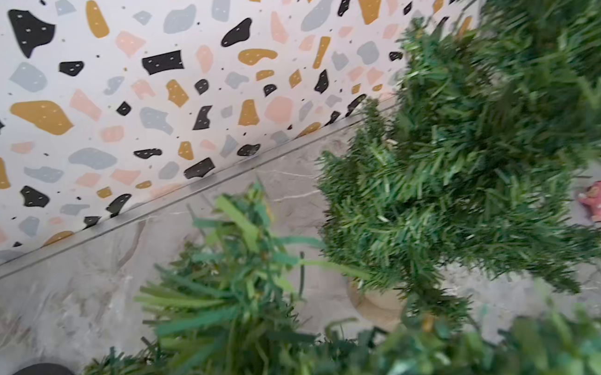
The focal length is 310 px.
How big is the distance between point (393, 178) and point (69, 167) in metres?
0.42

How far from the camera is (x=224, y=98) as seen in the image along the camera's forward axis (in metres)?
0.49

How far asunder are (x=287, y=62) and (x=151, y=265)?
36.6 cm

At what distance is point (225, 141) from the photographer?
54.5 cm

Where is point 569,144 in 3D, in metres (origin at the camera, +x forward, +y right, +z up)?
(0.178, 0.135, 0.019)

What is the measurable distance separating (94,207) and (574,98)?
1.808 ft

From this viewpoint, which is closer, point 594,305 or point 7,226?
point 7,226

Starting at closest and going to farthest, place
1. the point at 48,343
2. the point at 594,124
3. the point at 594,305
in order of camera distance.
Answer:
1. the point at 594,124
2. the point at 48,343
3. the point at 594,305

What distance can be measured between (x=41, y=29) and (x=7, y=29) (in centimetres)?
2.8

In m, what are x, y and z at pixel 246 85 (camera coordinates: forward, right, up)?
(0.502, -0.088, 0.146)

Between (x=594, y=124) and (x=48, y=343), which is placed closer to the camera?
(x=594, y=124)

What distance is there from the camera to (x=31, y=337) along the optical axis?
369 millimetres

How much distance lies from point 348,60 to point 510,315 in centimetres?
45.3

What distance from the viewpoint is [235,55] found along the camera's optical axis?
458 mm

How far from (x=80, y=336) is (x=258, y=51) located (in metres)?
0.45

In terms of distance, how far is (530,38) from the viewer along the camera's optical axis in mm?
176

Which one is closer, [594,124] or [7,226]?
[594,124]

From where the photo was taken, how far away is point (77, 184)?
425mm

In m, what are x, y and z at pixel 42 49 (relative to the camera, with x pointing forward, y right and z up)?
(0.316, -0.271, 0.134)

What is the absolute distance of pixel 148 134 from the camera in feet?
1.47

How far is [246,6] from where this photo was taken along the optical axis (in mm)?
426

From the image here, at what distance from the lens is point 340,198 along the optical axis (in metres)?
0.27

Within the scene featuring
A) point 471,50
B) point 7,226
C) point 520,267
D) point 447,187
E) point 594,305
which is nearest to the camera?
point 471,50
